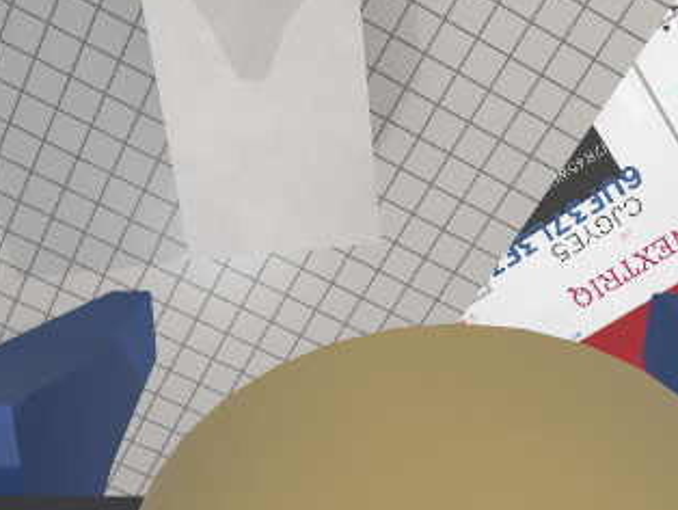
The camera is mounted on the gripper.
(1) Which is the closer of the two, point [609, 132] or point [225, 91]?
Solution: For point [609, 132] versus point [225, 91], closer to the camera is point [225, 91].
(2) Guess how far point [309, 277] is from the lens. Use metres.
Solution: Relative to the camera, point [309, 277] sits at a depth of 0.307 metres.
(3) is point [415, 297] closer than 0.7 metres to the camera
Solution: Yes
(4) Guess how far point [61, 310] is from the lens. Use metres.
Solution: Point [61, 310] has a depth from the camera of 0.312 metres.
